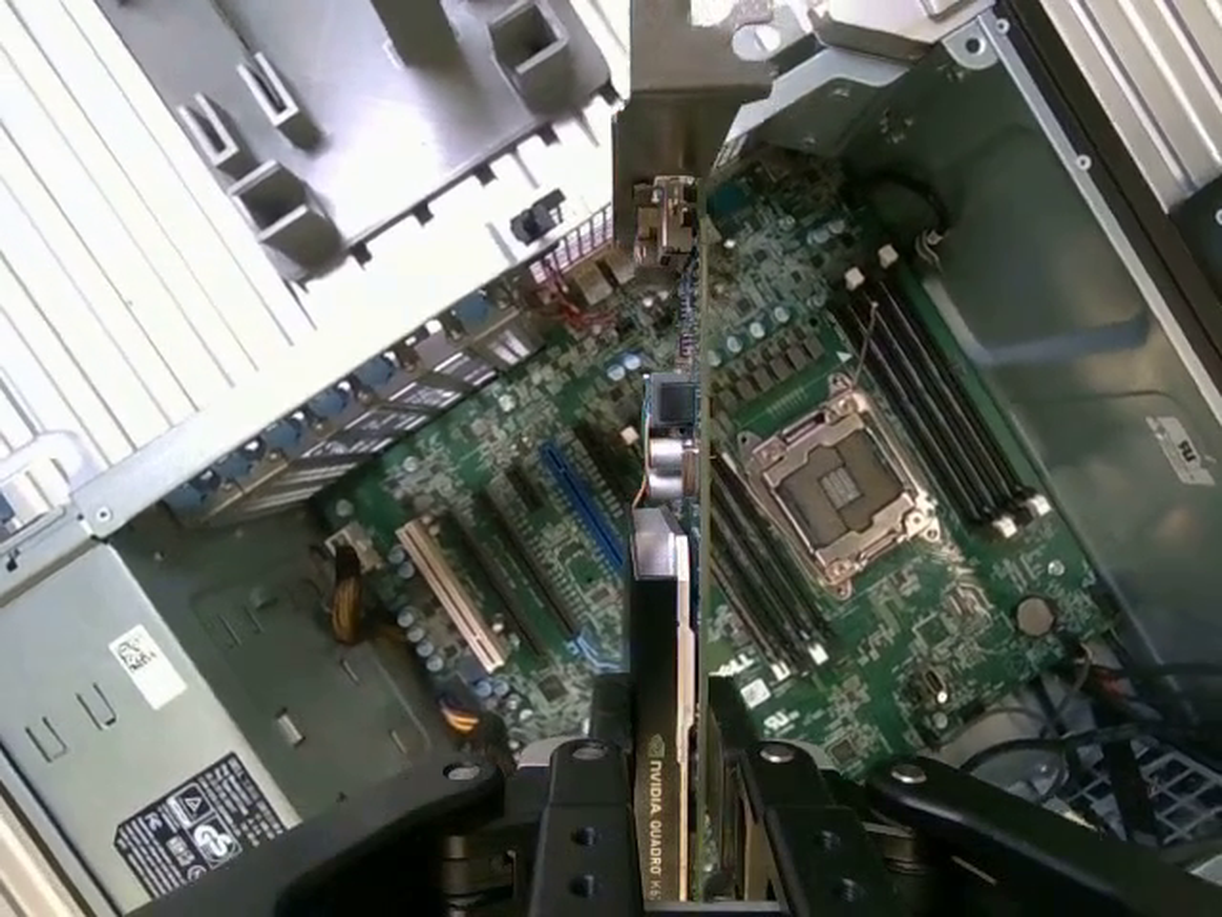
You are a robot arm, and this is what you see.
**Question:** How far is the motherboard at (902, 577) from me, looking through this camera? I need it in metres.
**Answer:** 0.391 m

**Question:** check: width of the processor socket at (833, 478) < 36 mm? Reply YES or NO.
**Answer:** NO

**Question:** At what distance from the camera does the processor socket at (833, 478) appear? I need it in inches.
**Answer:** 15.2 in

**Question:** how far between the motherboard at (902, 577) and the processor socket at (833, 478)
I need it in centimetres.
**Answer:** 6.4 cm

